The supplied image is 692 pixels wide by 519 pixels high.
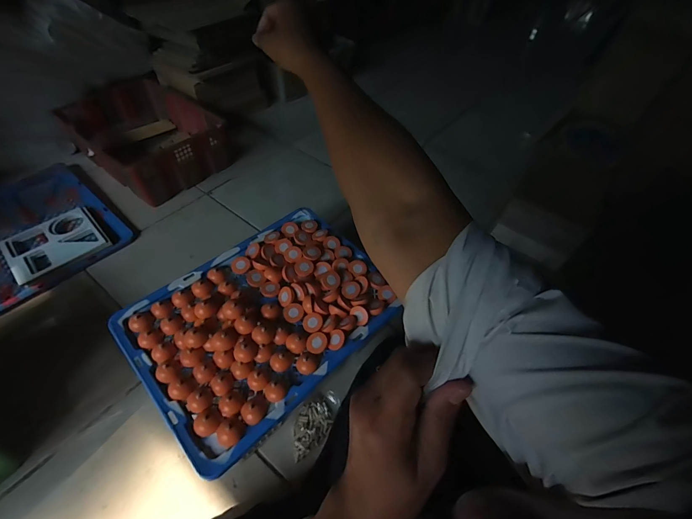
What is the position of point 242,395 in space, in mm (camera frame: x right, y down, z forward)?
(-177, 232, 558)

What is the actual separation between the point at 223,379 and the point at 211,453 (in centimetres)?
10.7

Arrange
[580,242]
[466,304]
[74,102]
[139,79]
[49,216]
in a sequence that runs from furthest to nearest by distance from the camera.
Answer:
[139,79]
[74,102]
[49,216]
[580,242]
[466,304]

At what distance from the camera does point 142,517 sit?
0.581 metres

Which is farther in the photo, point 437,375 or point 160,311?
point 160,311

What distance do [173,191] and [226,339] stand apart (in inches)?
27.02

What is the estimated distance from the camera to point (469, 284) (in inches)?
7.80

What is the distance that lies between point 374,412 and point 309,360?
0.407m

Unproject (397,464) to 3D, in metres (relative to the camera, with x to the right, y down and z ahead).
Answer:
(0.030, 0.120, 0.192)

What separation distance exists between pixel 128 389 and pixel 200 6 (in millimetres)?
1375

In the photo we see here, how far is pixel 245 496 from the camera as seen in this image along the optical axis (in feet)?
1.959

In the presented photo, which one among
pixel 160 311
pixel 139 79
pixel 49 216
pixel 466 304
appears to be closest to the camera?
pixel 466 304

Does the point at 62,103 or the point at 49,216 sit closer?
the point at 49,216

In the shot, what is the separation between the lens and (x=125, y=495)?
1.940ft

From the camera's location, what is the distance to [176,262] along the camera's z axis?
2.939ft

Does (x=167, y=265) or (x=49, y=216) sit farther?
(x=49, y=216)

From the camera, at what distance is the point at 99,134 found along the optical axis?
1.194 m

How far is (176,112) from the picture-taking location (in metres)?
1.242

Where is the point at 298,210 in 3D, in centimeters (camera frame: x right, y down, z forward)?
(-11.9, -12.3, 82.5)

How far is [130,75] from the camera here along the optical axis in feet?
4.004

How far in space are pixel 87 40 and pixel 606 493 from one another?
5.253 feet

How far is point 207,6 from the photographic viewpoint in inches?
49.73

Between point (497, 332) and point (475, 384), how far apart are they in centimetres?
4.3
